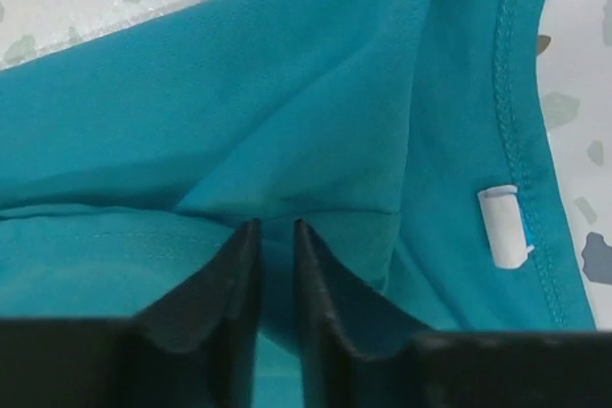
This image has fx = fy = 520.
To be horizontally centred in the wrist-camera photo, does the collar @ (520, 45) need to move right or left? left
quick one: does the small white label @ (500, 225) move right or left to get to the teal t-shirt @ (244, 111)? left
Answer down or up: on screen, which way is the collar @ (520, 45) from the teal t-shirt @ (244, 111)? up
